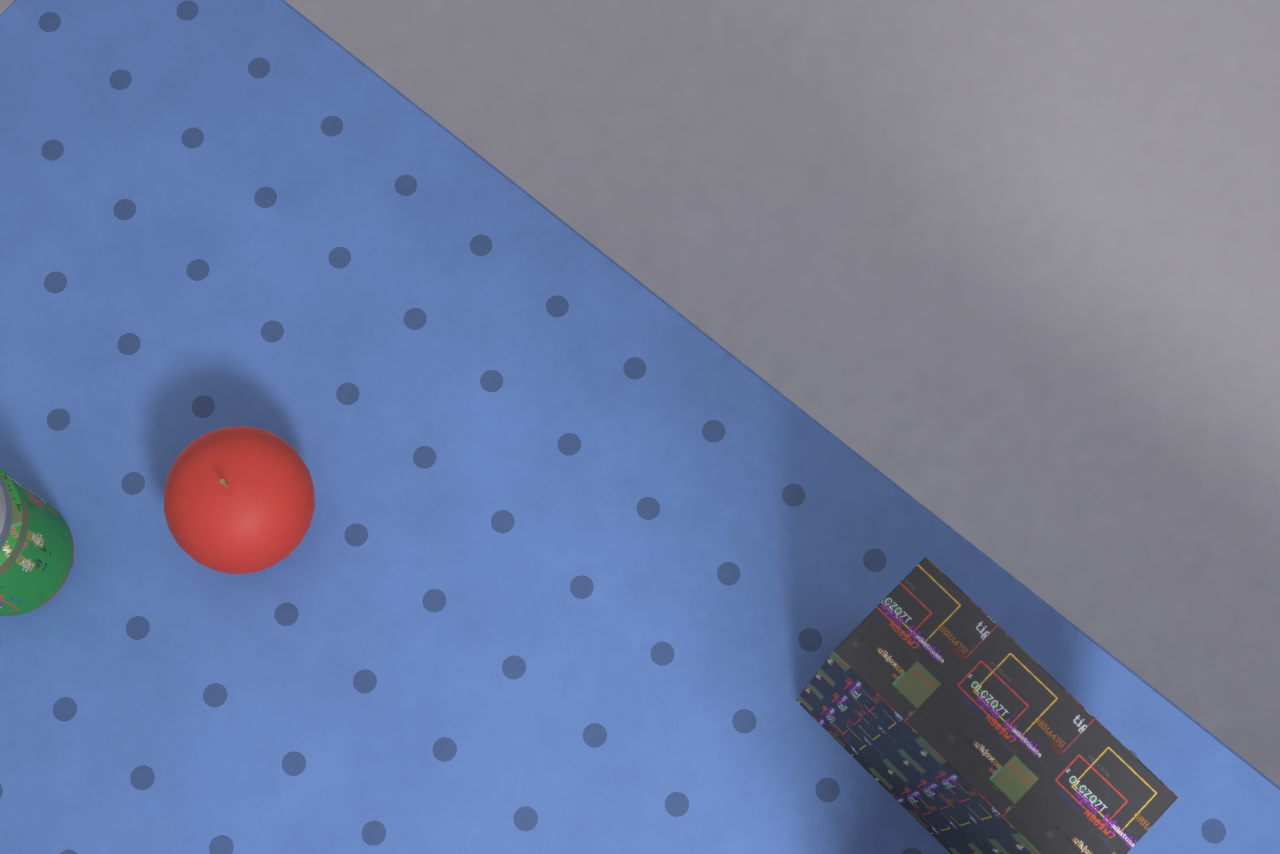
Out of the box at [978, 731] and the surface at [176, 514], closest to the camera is the box at [978, 731].
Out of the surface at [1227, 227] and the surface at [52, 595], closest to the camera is the surface at [52, 595].
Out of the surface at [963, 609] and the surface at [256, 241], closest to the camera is the surface at [963, 609].
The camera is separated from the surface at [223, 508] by 104 centimetres.
